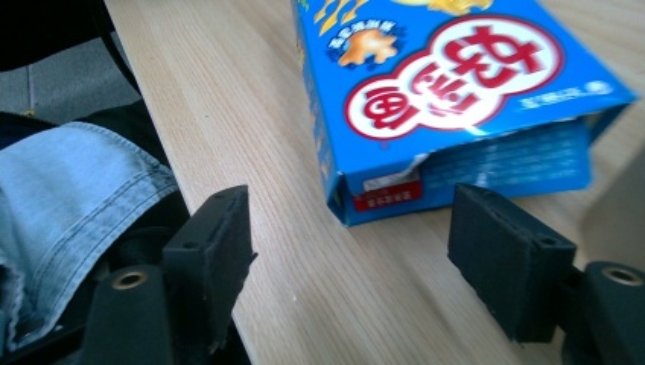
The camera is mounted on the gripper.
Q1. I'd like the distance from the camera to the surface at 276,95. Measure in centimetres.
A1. 18.0 centimetres

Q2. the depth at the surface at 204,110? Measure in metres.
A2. 0.183 metres

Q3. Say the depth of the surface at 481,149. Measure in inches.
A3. 4.5 inches

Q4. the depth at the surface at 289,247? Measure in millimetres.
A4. 133 millimetres

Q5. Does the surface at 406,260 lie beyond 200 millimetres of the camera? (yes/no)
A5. No

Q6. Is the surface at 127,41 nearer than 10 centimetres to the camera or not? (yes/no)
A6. No

